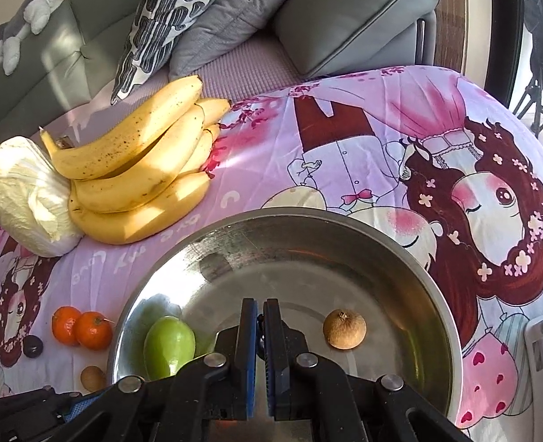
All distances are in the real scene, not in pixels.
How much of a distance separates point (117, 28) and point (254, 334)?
113.3 centimetres

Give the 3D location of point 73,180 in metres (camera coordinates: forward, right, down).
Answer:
(0.252, -0.225, -0.050)

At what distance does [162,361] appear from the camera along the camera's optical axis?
0.153 m

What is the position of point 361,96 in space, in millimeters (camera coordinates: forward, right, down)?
(308, 115, -158)

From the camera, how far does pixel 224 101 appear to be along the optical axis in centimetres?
28.8

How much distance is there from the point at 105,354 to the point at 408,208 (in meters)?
0.293

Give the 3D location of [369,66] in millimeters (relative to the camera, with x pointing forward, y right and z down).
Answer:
(370, 159, -248)

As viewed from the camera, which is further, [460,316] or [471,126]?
[471,126]

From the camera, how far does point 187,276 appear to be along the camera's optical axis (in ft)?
0.668

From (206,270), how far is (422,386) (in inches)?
6.94

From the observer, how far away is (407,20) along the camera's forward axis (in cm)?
29.7

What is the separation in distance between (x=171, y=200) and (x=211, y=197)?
4.1cm

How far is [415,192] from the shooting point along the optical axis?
20.8 cm

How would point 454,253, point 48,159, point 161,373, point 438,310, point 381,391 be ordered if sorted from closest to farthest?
point 381,391 → point 438,310 → point 161,373 → point 454,253 → point 48,159

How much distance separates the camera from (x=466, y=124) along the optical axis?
0.235 m

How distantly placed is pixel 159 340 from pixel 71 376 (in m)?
0.146

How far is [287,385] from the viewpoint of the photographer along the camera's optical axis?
7.0 centimetres

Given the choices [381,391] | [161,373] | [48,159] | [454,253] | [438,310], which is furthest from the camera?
[48,159]

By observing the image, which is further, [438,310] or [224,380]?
[438,310]

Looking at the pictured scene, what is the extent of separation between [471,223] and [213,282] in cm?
21.4

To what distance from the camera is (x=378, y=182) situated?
22.6 cm

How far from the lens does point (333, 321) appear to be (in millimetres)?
153

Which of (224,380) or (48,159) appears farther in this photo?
(48,159)
